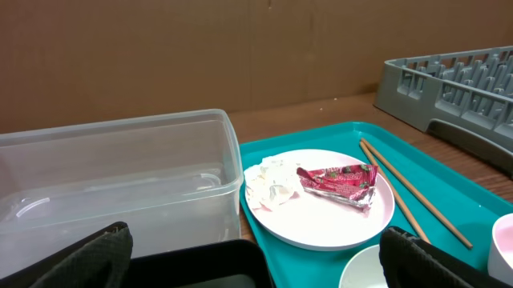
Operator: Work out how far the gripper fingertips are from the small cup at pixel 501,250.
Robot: About 0.255 meters
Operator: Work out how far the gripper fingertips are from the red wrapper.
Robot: About 0.256 meters
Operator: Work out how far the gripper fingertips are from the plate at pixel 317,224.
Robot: About 0.231 meters
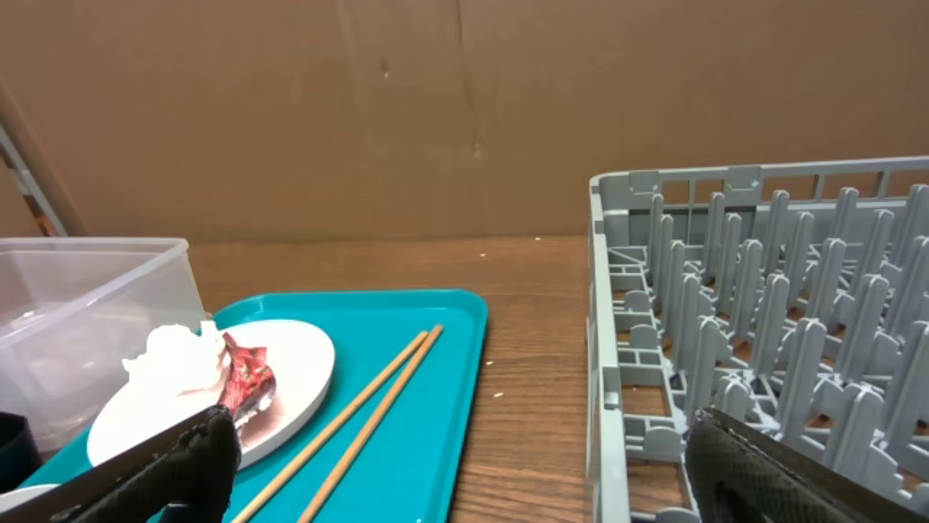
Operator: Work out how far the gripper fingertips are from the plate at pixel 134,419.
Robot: About 0.398 meters
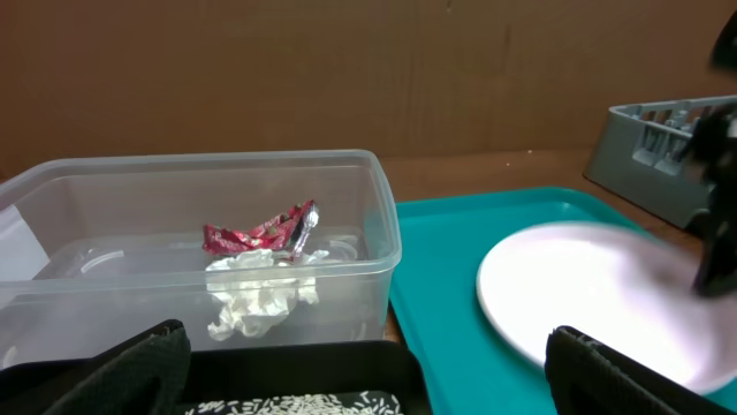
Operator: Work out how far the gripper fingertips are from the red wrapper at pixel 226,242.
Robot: About 0.280 meters
